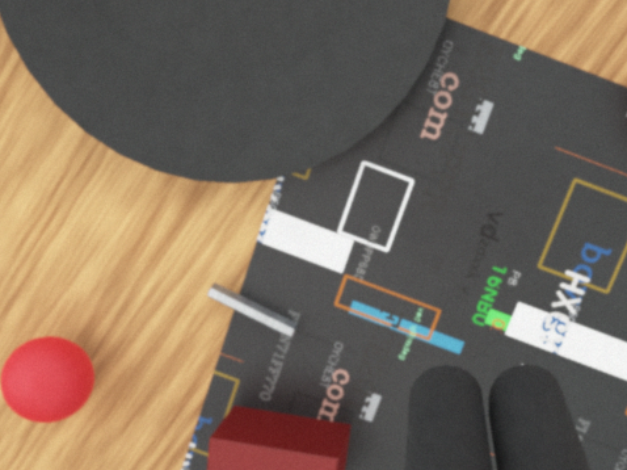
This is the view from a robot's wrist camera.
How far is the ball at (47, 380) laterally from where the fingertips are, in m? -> left 0.191 m
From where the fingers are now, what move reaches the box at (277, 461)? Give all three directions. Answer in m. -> left 0.082 m; down 0.135 m; forward 0.233 m
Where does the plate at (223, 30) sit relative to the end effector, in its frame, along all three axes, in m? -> left 0.106 m; up 0.062 m; forward 0.280 m
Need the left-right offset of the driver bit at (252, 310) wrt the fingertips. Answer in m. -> left 0.098 m
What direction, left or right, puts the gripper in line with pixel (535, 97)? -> right
